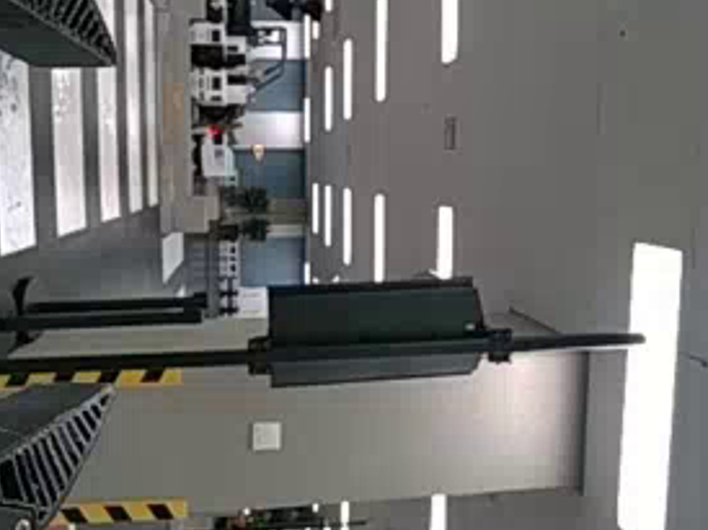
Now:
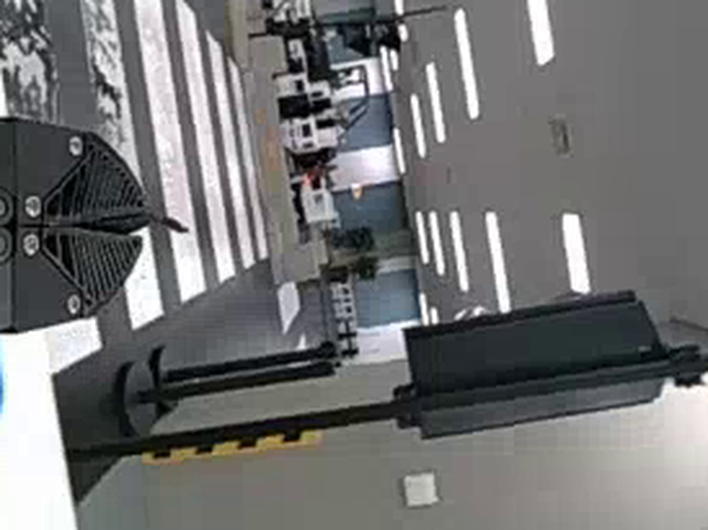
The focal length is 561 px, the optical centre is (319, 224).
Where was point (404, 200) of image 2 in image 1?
[304, 169]
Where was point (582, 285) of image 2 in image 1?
[446, 272]
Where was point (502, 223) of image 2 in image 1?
[388, 206]
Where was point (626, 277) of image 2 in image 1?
[482, 269]
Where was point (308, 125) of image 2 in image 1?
[219, 78]
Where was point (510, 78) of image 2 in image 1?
[417, 70]
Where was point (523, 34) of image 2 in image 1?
[434, 31]
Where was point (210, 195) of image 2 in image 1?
[104, 132]
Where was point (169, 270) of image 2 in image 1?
[48, 201]
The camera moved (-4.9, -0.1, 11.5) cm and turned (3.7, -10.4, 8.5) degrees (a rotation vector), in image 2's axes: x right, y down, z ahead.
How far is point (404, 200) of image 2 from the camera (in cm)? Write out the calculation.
Match in image 1: (304, 169)
Lens distortion: small
With the camera's turn undone = (304, 169) rotated by (-3.7, 10.4, -8.5) degrees = (401, 200)
Disparity in x = 401 − 404 = -3 px, too small to triangulate
Estimated depth ≈ 1122.4 cm
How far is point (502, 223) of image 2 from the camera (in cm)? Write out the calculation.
Match in image 1: (388, 206)
Lens distortion: small
With the camera's turn undone = (388, 206) rotated by (-3.7, 10.4, -8.5) degrees = (494, 224)
Disparity in x = 494 − 502 = -8 px, too small to triangulate
Estimated depth ≈ 578.4 cm
